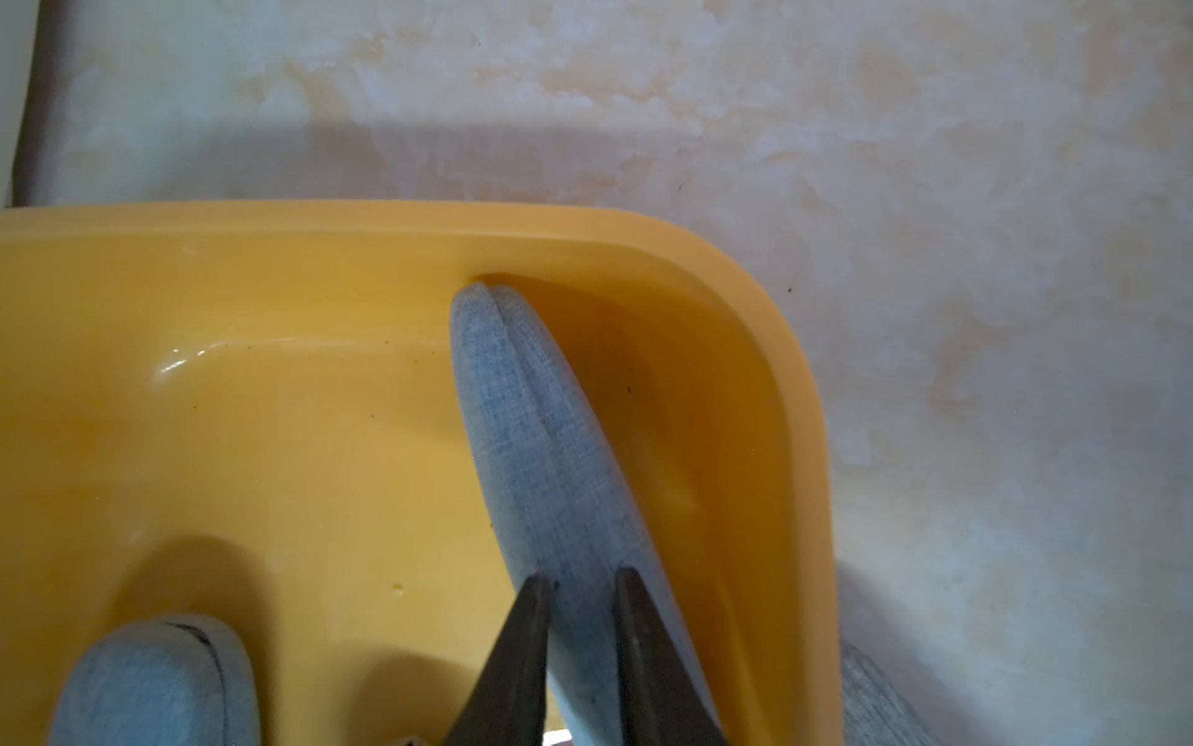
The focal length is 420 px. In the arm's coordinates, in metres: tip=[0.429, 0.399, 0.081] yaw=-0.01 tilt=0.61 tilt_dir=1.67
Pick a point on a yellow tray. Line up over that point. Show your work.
Yellow tray: pixel (238, 472)
Going straight down, the gripper lands at: (589, 593)
Gap right in the image ≈ -0.142 m
Gap up in the image ≈ 0.020 m
Image right, in the arm's axes = (cos(yaw), sin(yaw)) = (cos(-0.01), sin(-0.01)) = (1.000, -0.010)
Image up, in the arm's axes = (-sin(yaw), cos(yaw)) = (0.010, 1.000)
Move = gap right × image right + gap up × image up = -0.142 × (1.000, -0.010) + 0.020 × (0.010, 1.000) = (-0.142, 0.021) m
New position = tip + move = (0.429, 0.399) + (-0.142, 0.021) = (0.287, 0.420) m
Length of the move = √((-0.142)² + 0.021²) = 0.144 m
Lined up before moving (within 0.02 m)? 0.144 ≥ 0.02, so no
